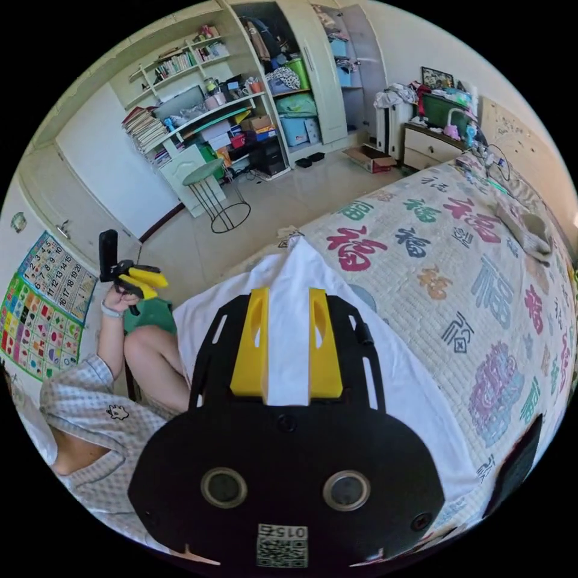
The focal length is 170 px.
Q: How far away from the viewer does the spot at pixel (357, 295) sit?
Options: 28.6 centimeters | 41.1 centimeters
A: 28.6 centimeters
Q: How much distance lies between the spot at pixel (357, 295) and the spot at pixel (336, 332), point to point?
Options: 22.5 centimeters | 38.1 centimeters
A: 22.5 centimeters
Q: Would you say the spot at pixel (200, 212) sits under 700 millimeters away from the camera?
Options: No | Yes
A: No
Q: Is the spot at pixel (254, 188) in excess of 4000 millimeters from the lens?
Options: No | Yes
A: No
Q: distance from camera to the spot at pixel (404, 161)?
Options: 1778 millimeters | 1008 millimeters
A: 1008 millimeters
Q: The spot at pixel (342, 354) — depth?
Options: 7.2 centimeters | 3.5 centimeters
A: 7.2 centimeters
